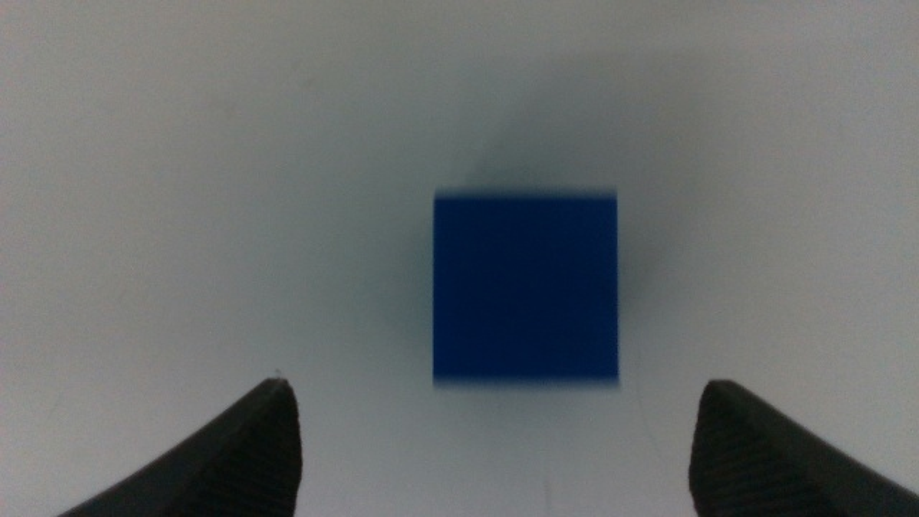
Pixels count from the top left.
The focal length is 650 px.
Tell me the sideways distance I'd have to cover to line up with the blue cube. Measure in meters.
Right 0.010 m.
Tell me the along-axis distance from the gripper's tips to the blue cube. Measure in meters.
0.058 m.
